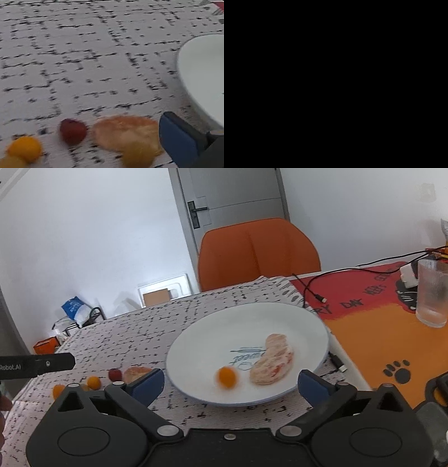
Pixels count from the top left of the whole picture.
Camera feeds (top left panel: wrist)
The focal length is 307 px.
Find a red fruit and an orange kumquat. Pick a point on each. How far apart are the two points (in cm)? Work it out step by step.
Red fruit: at (73, 131), depth ≈ 25.7 cm
Orange kumquat: at (25, 148), depth ≈ 23.5 cm
Offset across the image ≈ 4.0 cm
Depth offset = 25.7 - 23.5 = 2.2 cm
Total distance = √(offset across the image² + depth offset²) = √(4.0² + 2.2²) = 4.6 cm
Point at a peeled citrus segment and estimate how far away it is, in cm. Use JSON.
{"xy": [127, 131], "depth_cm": 26.4}
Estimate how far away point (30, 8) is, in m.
0.485
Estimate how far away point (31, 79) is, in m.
0.331
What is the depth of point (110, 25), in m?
0.453
